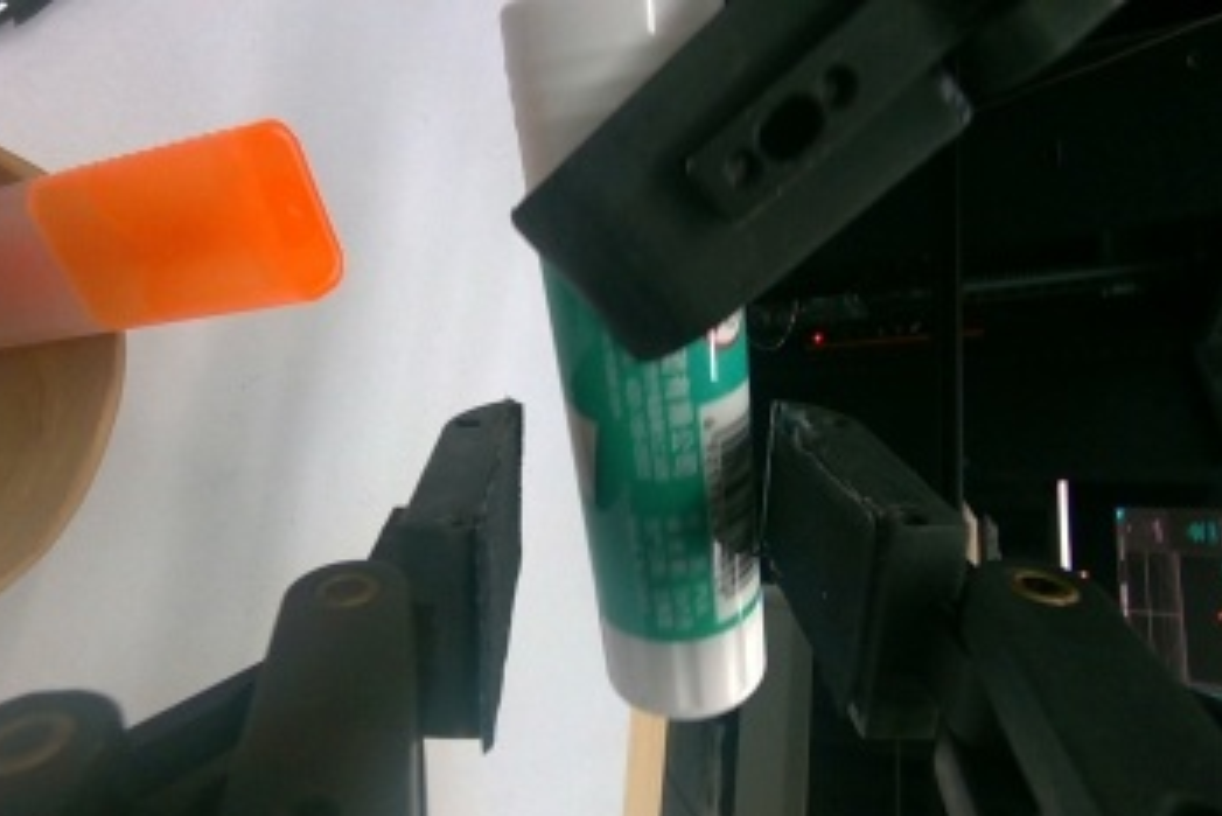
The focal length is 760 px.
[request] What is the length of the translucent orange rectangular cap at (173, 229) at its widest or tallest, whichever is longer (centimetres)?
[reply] Roughly 3.9 centimetres at its longest.
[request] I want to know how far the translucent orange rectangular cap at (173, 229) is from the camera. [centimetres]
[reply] The depth is 10.1 centimetres.
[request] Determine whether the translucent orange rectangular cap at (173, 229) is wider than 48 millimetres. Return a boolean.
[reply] false
